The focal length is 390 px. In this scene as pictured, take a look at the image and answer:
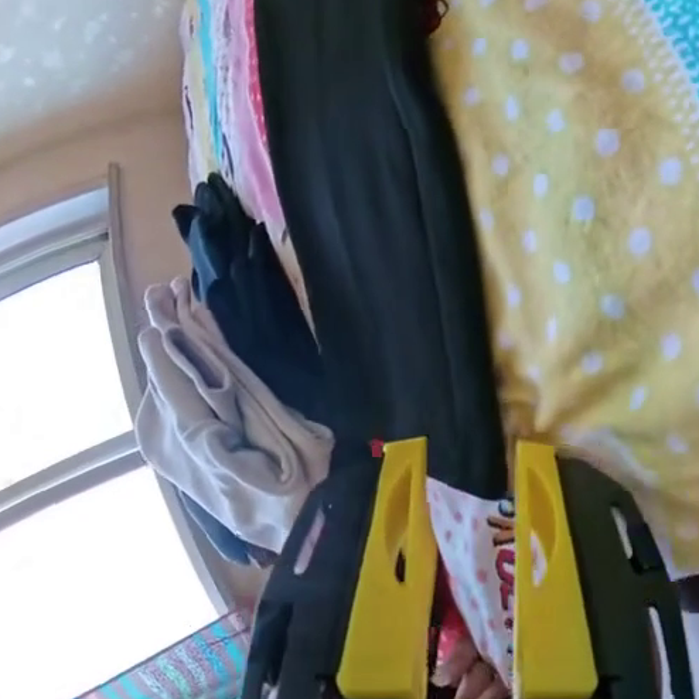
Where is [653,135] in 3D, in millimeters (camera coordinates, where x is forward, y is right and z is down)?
(77, 71, -62)

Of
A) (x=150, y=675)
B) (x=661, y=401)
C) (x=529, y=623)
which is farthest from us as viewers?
(x=150, y=675)

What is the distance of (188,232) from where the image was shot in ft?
1.99

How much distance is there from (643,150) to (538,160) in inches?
1.51

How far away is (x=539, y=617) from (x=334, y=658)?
1.52 inches

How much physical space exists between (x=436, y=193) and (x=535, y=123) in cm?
5.0

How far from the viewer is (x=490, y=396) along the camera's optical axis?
16.0cm

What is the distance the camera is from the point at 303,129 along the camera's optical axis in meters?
0.27

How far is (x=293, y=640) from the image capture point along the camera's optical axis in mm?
61

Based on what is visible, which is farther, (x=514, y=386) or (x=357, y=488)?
(x=514, y=386)

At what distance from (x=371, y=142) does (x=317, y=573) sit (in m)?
0.19

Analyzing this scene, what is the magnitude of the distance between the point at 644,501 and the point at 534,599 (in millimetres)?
72

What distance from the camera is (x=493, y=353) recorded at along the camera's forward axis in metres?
0.16

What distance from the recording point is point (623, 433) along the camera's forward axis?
0.337 ft

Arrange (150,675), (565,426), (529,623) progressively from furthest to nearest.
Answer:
(150,675) > (565,426) > (529,623)

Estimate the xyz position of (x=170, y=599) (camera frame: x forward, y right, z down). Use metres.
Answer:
(1.087, -0.639, 0.742)

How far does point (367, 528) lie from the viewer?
0.08 m

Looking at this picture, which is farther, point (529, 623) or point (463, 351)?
point (463, 351)

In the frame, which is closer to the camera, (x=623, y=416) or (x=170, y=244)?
(x=623, y=416)

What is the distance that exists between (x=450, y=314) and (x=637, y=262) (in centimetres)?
8.2

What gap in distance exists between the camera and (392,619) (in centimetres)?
6.1

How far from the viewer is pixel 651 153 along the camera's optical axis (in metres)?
0.08

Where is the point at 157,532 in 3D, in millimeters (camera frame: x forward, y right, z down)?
(1138, -646, 527)
